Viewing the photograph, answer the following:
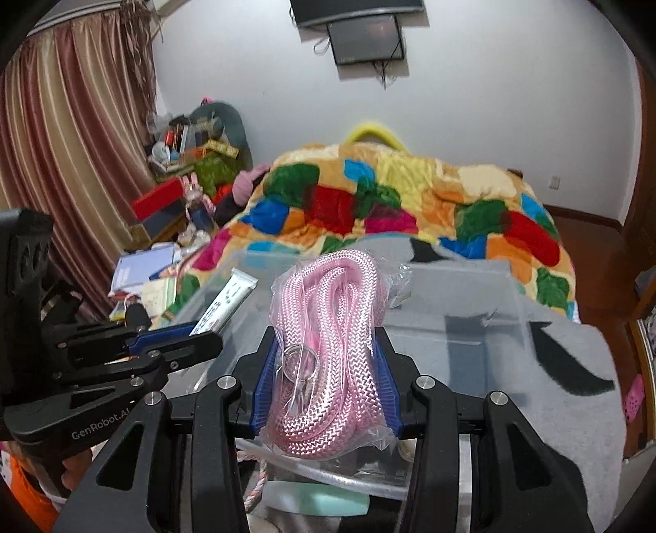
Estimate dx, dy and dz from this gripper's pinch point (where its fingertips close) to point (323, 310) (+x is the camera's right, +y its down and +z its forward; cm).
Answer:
(0.0, -1.7, 0.1)

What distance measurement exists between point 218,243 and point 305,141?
49.53 inches

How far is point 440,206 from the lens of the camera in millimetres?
629

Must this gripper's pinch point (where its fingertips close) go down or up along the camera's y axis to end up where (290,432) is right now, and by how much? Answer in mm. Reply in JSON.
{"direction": "down", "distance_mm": 31}

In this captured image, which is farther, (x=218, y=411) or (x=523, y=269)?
(x=523, y=269)

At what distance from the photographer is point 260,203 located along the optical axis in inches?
26.60

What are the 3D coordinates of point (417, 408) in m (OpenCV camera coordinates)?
(0.031, 0.044, 0.069)

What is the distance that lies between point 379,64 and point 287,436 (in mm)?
1628

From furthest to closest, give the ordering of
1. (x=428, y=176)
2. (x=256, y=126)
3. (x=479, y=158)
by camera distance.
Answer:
(x=256, y=126)
(x=479, y=158)
(x=428, y=176)

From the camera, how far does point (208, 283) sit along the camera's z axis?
0.694 ft

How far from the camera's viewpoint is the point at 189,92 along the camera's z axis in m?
1.376

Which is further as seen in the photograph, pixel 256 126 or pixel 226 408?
pixel 256 126

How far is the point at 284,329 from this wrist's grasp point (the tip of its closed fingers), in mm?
22

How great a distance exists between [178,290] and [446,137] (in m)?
1.587

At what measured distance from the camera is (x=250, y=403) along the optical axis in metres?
0.072

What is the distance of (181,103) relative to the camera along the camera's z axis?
4.762 ft

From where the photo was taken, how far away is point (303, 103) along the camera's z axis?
1.357m

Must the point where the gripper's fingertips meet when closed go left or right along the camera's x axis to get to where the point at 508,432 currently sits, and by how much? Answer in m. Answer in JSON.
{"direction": "right", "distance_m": 0.054}

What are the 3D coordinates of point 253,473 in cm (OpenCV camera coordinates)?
(-5.2, 15.2, 14.2)

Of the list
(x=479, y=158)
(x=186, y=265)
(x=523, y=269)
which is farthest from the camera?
(x=479, y=158)

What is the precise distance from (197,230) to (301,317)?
106.5cm

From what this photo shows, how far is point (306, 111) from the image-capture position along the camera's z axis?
1391 millimetres

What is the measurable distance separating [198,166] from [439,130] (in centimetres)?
149.7

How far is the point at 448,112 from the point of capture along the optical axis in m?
1.145

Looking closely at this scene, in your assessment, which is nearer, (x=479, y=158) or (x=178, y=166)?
(x=479, y=158)

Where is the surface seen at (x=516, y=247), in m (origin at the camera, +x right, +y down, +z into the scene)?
(0.399, -0.052, 0.407)

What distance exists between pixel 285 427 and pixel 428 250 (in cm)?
36.9
